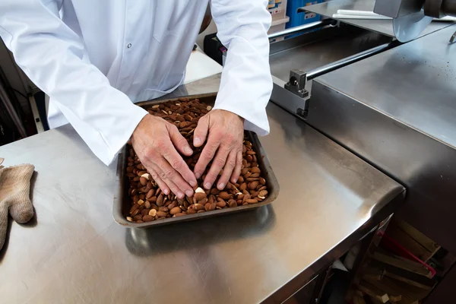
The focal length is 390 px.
does the metal baking tray sit further than 130 cm away from the lens
Nope.
Less than 40 cm from the camera: is that where the surface at column 307, row 155 is?
Nope.
Tell me whether the surface at column 239, row 96 is closer to the camera than the pile of almonds.
Nope.
Tell me how far into the scene the surface at column 258, row 181 sits, measured from the camera. Report lengths in cm. A rough figure will do.
84 cm.
Could you check if the surface at column 3, row 190 is closer to the camera than 50 cm?
Nope.
Estimate the distance that separates the metal baking tray located at column 123, row 180 and the pile of almonds located at column 201, row 197. Report lengths in cm. A rough figure will do.
18 cm.
